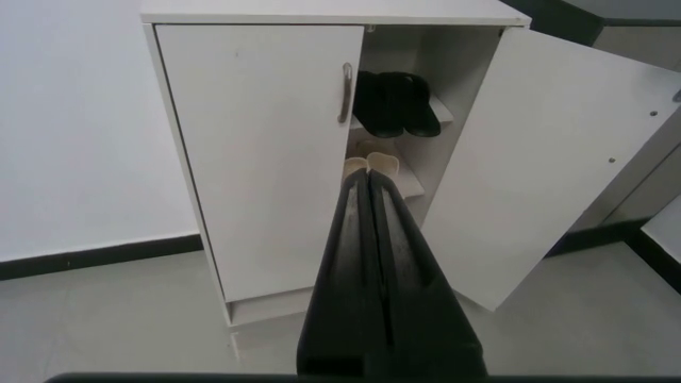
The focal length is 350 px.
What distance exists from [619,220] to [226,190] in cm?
119.5

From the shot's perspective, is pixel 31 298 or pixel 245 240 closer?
pixel 245 240

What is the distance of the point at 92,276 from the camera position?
897 millimetres

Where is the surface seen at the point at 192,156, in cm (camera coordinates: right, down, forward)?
(-19.3, -5.0, 45.9)

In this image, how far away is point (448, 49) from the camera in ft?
2.092

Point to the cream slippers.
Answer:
(371,163)

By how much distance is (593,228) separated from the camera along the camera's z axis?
41.54 inches

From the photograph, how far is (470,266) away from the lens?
76.3 centimetres

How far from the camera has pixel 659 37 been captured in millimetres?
571

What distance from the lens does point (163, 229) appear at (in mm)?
905

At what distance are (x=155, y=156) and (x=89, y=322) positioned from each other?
0.439m

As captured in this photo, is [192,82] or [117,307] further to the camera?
[117,307]

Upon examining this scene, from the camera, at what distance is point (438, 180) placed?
27.95 inches

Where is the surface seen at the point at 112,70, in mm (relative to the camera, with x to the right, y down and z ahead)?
(-403, -221, 617)

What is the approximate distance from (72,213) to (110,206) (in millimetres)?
81

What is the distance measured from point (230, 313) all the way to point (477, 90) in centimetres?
71.4

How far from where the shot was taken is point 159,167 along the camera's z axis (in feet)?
2.547

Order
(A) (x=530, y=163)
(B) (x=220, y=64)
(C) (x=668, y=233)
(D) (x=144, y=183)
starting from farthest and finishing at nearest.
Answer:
(C) (x=668, y=233), (D) (x=144, y=183), (A) (x=530, y=163), (B) (x=220, y=64)
